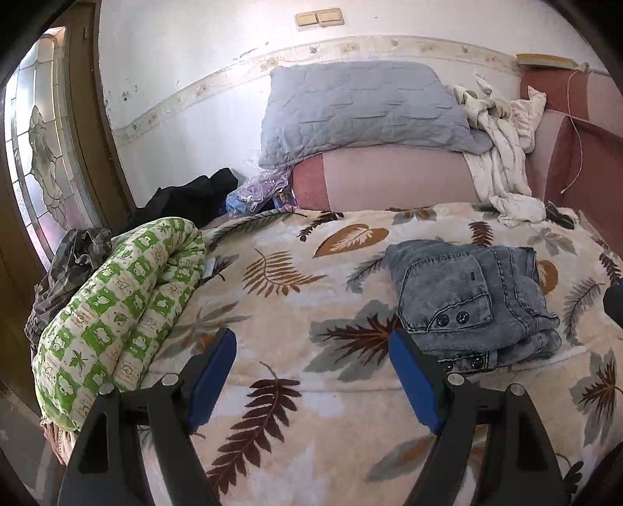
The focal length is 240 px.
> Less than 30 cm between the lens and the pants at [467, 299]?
yes
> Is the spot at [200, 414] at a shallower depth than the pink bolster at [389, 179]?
yes
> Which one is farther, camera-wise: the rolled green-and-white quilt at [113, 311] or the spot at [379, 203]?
the spot at [379, 203]
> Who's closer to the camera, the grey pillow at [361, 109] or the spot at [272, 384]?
the spot at [272, 384]
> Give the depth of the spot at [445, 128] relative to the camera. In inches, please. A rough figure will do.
roughly 18 in
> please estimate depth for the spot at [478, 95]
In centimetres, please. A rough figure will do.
roughly 45 cm
